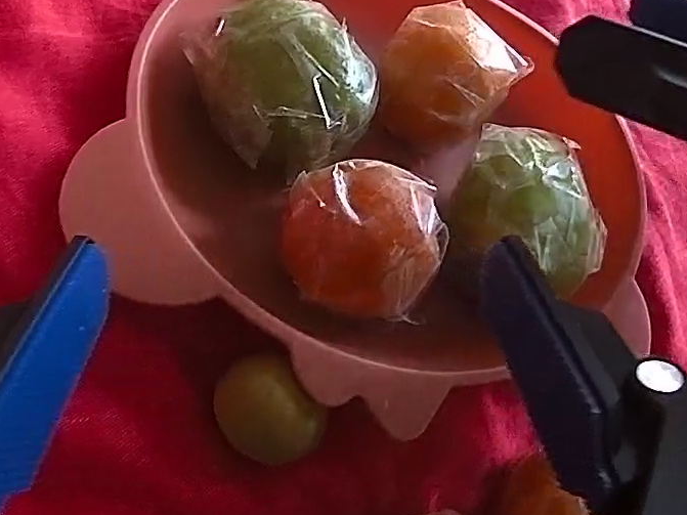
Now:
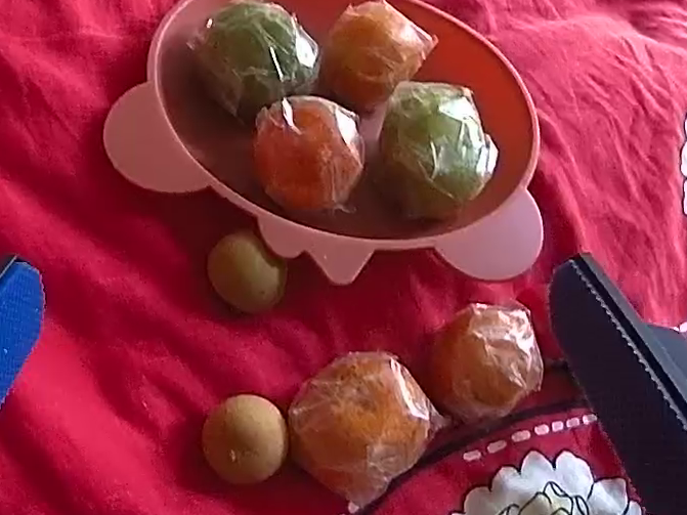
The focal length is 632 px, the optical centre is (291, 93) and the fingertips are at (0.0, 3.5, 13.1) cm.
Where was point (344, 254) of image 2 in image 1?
[410, 397]
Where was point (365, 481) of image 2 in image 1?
out of view
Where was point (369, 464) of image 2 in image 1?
out of view
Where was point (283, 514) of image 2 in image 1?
out of view
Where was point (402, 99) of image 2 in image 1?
[491, 157]
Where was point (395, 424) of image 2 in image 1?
out of view
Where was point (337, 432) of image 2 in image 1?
out of view
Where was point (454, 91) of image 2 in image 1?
[555, 145]
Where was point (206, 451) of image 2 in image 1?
out of view
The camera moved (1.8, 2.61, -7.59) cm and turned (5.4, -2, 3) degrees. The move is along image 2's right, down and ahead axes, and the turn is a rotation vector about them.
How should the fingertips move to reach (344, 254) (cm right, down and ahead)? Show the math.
In image 1: (410, 397)
Lens distortion: too large to triangulate
Depth ≈ 19.5 cm
Right of the camera = (x - centre x) · depth / focal length = (344 - 291) · 19.5 / 632 = 1.6 cm
Down from the camera = (y - centre y) · depth / focal length = (254 - 93) · 19.5 / 632 = 5.0 cm
From the fingertips = (right, down, depth) - fingertips = (1.6, 5.0, 19.5) - (0.0, 3.5, 13.1) = (1.6, 1.5, 6.4) cm
Would the fingertips close on that exact spot? no
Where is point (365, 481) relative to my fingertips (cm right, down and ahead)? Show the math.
In image 1: out of view, so can't triangulate
Depth ≈ 15.5 cm
Right of the camera ≈ 2.1 cm
Down from the camera ≈ 11.1 cm
From the fingertips = (right, down, depth) - fingertips = (2.1, 11.1, 15.5) - (0.0, 3.5, 13.1) = (2.1, 7.6, 2.4) cm
Would the fingertips close on that exact spot? no
